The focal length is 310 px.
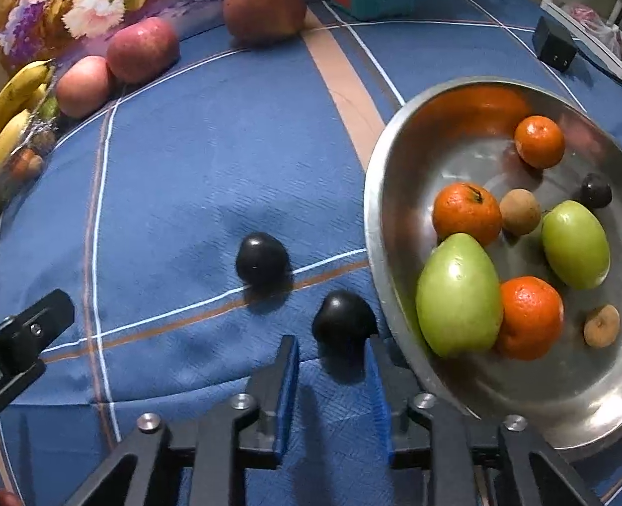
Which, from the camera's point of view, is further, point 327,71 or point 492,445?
point 327,71

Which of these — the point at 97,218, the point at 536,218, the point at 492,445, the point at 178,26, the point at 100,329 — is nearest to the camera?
the point at 492,445

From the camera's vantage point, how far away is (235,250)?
166 mm

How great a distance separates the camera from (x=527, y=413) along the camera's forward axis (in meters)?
0.110

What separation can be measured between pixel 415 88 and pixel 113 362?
279 mm

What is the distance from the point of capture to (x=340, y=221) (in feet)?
0.536

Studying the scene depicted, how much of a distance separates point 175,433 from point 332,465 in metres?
0.090

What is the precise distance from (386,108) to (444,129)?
0.149ft

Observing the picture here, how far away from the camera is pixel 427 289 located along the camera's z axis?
11.5cm

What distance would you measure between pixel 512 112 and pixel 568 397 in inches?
7.52

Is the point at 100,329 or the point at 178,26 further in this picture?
the point at 178,26

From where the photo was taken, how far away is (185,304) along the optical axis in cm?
15.9

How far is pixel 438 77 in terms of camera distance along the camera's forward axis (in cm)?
19.9

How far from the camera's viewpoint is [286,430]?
76 mm

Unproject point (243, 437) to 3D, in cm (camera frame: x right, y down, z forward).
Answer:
(-1.8, 4.7, 6.7)

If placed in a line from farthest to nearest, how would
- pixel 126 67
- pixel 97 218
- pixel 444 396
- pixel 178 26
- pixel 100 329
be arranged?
1. pixel 178 26
2. pixel 126 67
3. pixel 97 218
4. pixel 100 329
5. pixel 444 396

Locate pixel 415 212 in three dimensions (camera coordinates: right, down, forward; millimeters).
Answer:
(56, -23, 158)

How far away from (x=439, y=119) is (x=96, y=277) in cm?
24.7

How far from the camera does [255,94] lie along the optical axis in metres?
0.208

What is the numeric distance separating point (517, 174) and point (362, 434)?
18.5cm

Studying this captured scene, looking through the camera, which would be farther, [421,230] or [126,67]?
[126,67]

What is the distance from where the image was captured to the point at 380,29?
0.755ft

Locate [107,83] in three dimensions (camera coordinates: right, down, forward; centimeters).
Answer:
(-21.9, -18.1, 23.4)
